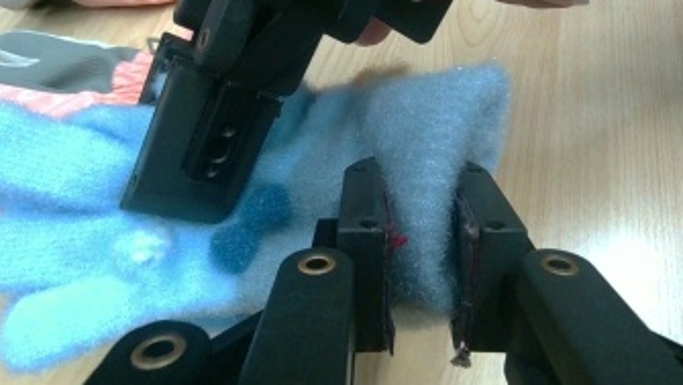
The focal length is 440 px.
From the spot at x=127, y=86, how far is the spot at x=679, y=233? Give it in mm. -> roughly 265 mm
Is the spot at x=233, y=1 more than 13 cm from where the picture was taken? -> nope
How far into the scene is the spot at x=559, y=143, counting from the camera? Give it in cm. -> Estimated at 21.0 cm.
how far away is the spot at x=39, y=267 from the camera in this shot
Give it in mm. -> The camera is 109 mm from the spot at x=39, y=267.
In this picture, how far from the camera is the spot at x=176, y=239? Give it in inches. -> It's about 4.5 in away.
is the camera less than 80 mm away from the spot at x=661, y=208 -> nope
